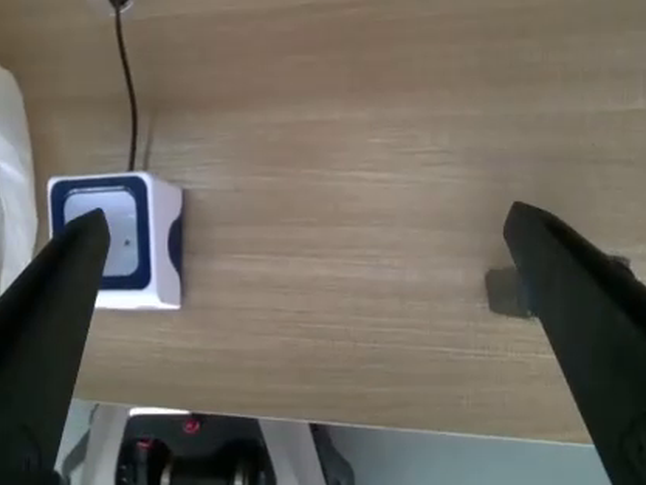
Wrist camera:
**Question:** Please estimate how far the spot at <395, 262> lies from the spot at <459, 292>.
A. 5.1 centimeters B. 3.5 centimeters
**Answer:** A

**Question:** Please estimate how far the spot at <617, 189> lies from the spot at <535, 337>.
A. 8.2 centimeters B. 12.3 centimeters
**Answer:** B

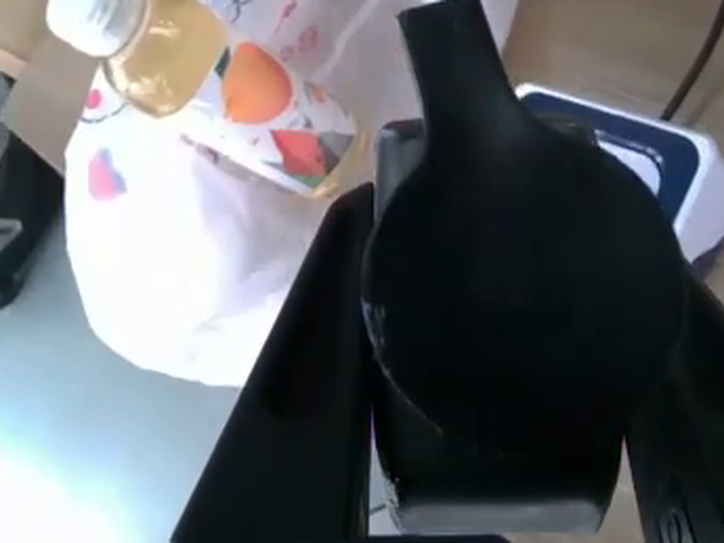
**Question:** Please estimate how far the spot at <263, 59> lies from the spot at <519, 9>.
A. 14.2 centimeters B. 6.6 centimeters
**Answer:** A

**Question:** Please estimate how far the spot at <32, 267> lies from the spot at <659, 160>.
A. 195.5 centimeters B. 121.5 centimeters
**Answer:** A

